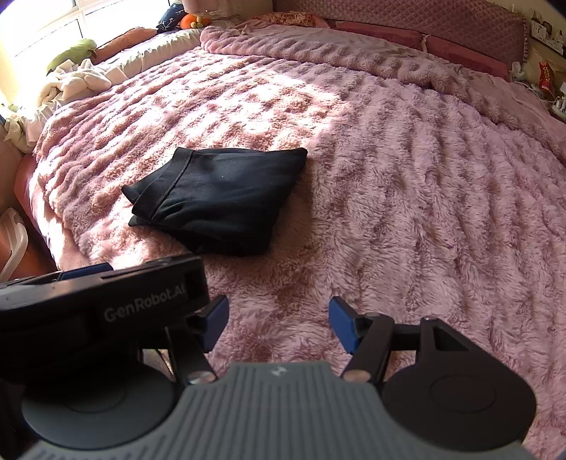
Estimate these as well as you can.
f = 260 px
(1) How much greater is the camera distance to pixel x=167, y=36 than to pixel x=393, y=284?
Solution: 35.0in
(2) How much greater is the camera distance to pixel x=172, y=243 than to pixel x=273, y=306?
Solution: 2.9in
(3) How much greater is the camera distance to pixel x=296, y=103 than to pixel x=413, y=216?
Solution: 9.2in
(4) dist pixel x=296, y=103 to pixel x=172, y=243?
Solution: 17.0in
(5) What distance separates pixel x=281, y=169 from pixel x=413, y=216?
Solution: 8.0in
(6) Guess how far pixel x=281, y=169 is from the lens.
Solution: 15.0in
